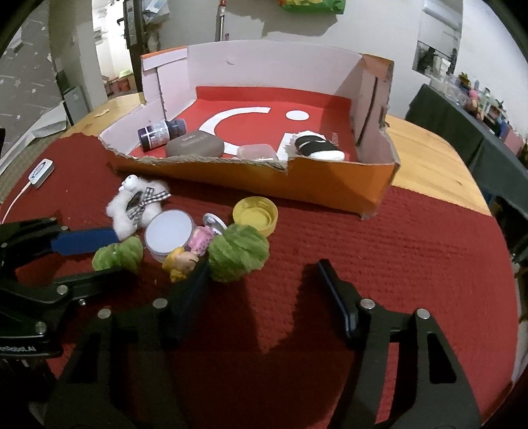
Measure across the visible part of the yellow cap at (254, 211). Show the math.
Physical size ~ 3.0 cm
Edges: (236, 203), (276, 222)
Size in pixels = sqrt((276 - 236)**2 + (222 - 203)**2) = 44 px
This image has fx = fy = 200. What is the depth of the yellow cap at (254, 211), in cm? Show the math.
Distance = focal length * physical size / size in pixels = 200 * 3.0 / 44 = 13.6 cm
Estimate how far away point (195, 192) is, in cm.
16.6
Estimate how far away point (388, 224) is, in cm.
14.5
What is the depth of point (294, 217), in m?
0.150
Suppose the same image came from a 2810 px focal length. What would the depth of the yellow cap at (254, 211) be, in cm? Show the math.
Distance = focal length * physical size / size in pixels = 2810 * 3.0 / 44 = 191.6 cm
